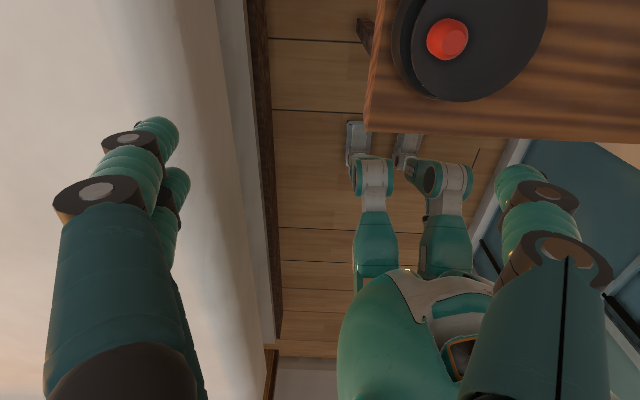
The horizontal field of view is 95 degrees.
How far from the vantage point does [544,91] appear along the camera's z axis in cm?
29.6

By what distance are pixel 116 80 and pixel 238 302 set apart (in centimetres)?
63.4

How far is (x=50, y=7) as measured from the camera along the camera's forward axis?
0.37 metres

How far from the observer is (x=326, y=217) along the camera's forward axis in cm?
144.0

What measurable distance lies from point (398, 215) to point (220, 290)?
933 mm

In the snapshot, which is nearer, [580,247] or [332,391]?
[580,247]

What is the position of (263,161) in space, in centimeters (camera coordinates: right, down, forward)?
(-19.3, -13.1, 101.2)

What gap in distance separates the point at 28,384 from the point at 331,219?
50.89 inches

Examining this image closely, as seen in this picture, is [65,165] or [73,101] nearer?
[73,101]

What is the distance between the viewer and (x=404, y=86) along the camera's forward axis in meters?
0.30

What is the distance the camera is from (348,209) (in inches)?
55.43

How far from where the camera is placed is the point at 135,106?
0.45 m

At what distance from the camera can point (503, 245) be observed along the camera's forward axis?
93mm

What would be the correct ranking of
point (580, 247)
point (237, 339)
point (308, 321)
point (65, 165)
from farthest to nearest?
point (308, 321) → point (237, 339) → point (65, 165) → point (580, 247)

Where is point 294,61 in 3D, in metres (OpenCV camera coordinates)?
(-0.088, -0.479, 1.025)

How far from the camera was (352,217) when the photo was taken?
1437mm

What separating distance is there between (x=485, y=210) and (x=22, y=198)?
1.51 m

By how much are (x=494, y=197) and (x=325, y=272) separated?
92.8cm

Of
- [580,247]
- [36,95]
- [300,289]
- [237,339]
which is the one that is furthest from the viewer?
[300,289]

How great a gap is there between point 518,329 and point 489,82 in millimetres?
249

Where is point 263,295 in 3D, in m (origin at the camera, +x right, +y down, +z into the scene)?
(-0.265, 0.449, 1.394)

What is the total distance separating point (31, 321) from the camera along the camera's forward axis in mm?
810

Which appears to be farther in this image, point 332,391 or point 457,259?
point 332,391
